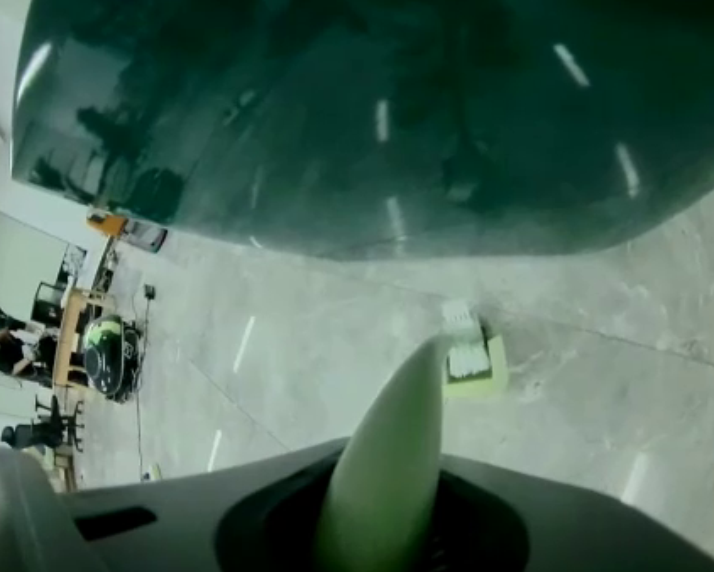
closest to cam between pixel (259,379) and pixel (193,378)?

Pixel (259,379)

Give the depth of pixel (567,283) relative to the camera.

Around 329 millimetres

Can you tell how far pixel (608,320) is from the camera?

Around 279 millimetres

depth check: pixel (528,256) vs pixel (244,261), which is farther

Pixel (244,261)

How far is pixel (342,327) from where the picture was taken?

Around 516 millimetres

